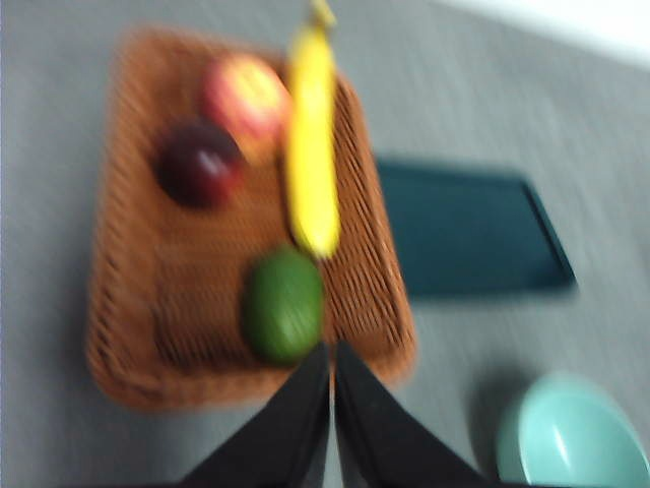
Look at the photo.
If you had to point to where the apple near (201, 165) is, would you point left or right of centre?
left
Viewing this photo upside down, on which side of the banana does the apple appear: left or right?
right
For the basket near (168, 350) to come early in a sideways sweep across the picture, which side should the sweep start on, left or right?
left
